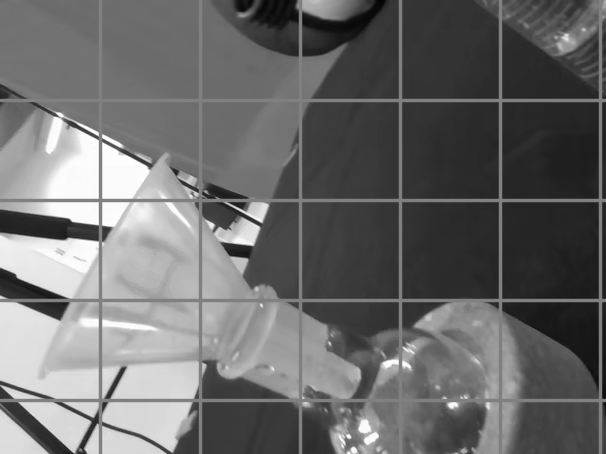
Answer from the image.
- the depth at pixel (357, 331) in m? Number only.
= 0.318
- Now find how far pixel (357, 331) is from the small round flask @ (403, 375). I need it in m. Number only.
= 0.156
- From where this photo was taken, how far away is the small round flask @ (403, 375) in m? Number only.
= 0.163
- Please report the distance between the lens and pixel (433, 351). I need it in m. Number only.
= 0.166
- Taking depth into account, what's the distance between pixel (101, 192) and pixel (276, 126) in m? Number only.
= 2.577
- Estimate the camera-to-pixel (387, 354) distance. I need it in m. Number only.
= 0.167
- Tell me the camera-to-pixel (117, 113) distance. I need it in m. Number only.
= 1.839
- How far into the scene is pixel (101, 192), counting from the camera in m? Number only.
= 4.048
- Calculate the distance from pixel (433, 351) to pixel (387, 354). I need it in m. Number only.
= 0.013
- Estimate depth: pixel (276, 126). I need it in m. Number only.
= 1.840
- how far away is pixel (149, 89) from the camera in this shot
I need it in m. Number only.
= 1.721
